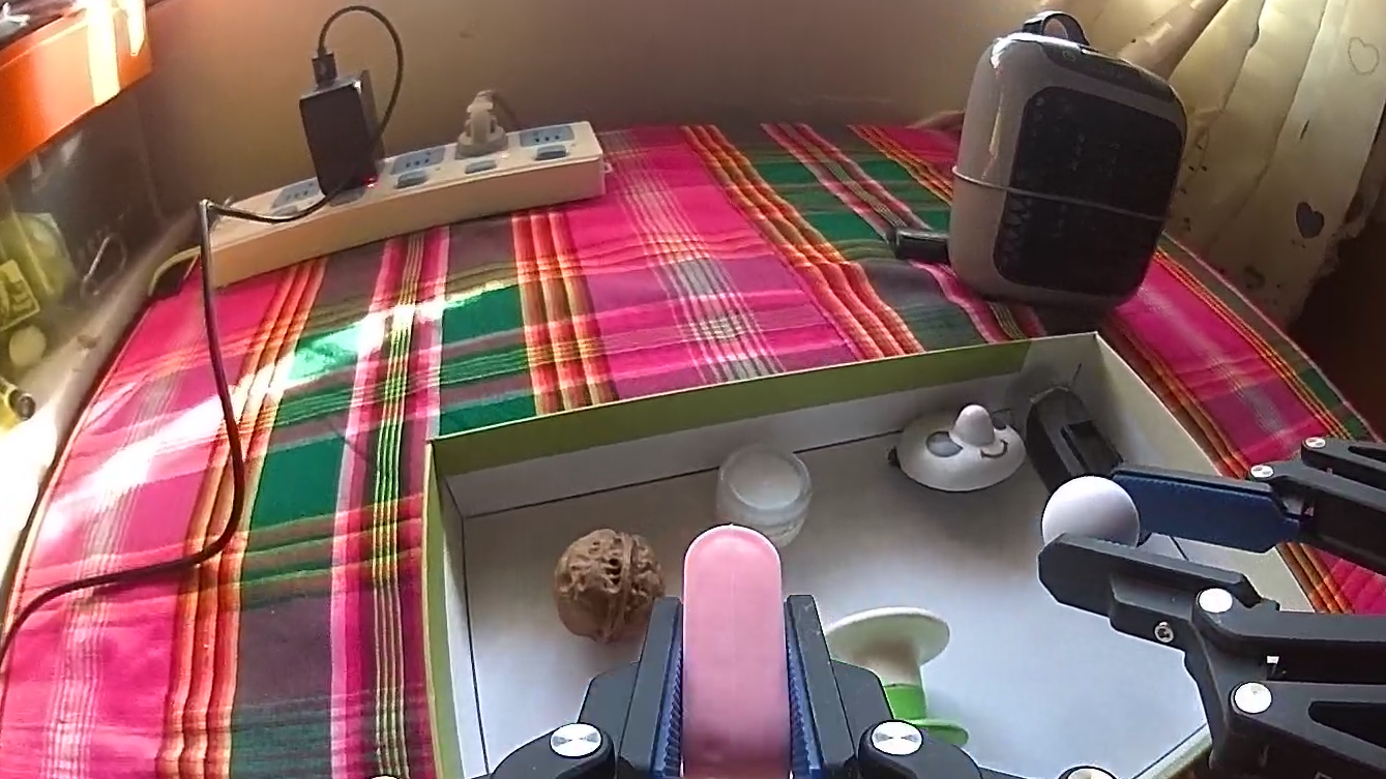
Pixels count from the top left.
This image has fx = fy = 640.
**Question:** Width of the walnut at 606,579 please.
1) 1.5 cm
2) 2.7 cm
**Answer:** 2)

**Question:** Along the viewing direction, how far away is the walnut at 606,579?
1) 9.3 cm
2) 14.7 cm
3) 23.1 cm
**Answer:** 2)

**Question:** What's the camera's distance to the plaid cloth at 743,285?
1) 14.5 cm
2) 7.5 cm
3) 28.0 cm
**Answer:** 3)

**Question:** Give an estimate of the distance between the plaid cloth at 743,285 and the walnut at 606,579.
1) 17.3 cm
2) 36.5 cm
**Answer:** 1)

